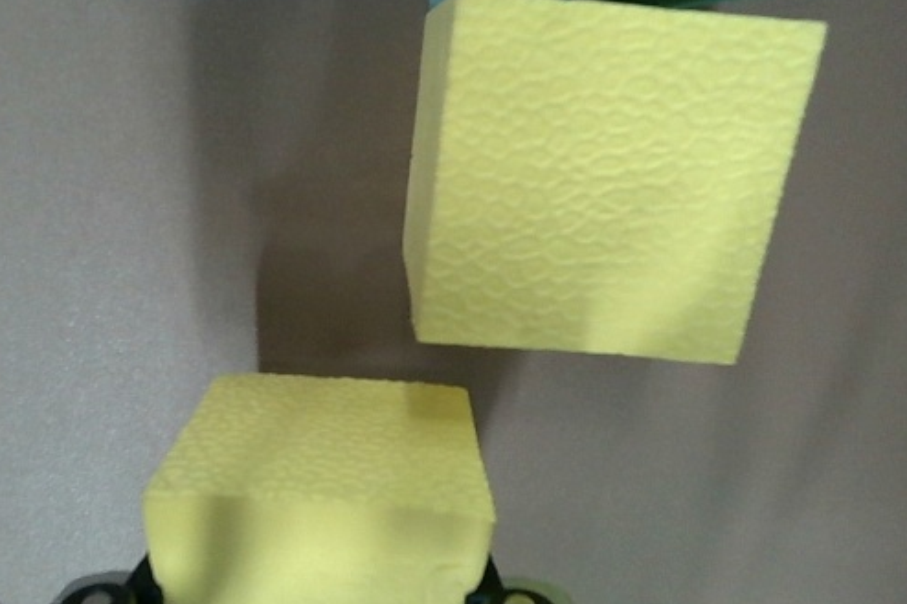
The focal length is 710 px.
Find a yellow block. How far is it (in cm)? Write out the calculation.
Location: (604, 145)
Opposite edges: (592, 351), (626, 5)
Span in pixels = sqrt((626 - 592)^2 + (351 - 5)^2) = 348 px
Real span ≈ 5.8 cm
Depth = focal length * real span / span in pixels = 710 * 5.8 / 348 = 11.8 cm
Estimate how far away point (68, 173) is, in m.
0.173
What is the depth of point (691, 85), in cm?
11.5
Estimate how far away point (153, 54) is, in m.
0.165
